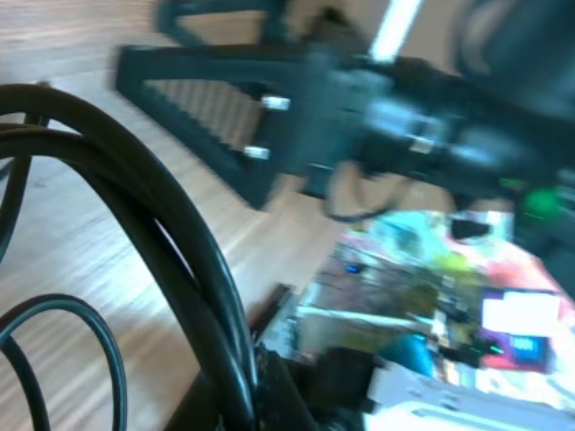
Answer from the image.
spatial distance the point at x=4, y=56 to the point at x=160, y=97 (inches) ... 6.2
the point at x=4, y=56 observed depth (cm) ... 25.0
